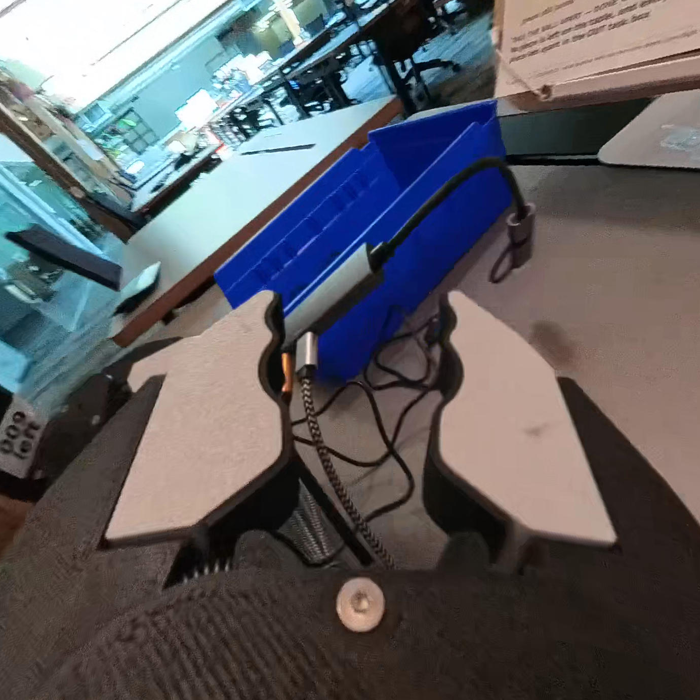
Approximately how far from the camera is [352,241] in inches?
21.26

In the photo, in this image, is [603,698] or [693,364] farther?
[693,364]

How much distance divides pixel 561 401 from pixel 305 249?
462 millimetres

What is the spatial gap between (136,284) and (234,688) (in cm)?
100.6

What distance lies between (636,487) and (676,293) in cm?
25.2

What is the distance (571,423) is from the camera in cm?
8.0

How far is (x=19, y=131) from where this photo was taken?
13.264ft

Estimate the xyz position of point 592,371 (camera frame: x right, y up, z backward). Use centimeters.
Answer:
(15.3, -1.1, -25.4)

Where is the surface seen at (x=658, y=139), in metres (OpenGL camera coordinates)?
(0.278, 0.193, -0.345)

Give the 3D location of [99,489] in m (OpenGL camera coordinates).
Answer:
(-0.041, -0.022, -0.070)

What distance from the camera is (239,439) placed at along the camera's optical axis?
78 mm

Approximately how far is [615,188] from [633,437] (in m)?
0.24

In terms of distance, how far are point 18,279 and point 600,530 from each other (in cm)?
635.2

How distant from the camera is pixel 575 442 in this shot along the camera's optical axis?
7.7cm

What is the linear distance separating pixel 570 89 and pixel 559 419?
312 mm

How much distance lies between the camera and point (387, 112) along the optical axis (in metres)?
0.82

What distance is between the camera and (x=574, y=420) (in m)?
0.08

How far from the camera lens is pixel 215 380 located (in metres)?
0.09

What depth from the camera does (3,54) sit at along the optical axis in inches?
180.38
